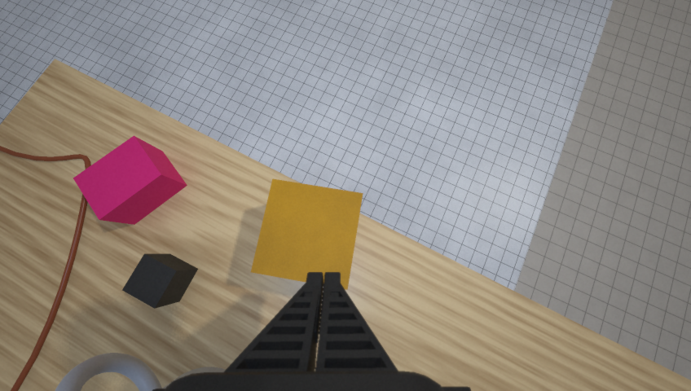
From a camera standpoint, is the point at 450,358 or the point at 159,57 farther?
the point at 159,57

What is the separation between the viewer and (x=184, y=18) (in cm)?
25.7

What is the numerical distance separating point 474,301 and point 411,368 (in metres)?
0.064

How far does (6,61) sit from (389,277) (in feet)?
1.305

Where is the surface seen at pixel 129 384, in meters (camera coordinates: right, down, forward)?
(-0.152, 0.133, 0.190)

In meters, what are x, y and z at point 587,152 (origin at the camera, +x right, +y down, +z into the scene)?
(0.753, -0.133, 0.843)

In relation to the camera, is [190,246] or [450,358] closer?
[450,358]

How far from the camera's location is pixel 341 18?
252 mm

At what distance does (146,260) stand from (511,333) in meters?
0.256

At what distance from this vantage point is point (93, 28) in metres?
0.257

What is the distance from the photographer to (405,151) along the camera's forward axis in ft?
0.731

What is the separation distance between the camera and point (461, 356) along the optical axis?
188 millimetres

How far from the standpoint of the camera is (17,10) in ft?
0.865

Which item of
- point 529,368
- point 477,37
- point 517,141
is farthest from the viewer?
point 477,37

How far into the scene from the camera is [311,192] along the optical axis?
0.522 ft

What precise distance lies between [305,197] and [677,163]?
1242mm

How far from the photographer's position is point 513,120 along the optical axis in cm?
22.6

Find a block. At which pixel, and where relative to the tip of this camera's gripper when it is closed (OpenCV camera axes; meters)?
(307, 231), offset (-0.012, -0.015, 0.037)
